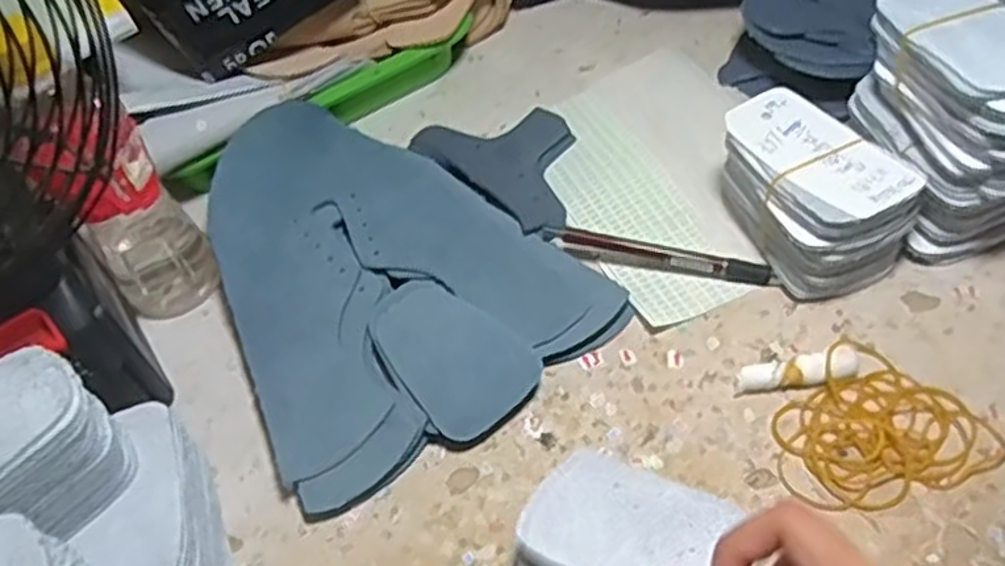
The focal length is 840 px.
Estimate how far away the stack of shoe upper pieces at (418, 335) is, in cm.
48.6
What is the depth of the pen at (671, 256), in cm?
48.0
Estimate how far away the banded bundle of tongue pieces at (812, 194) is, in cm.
46.5
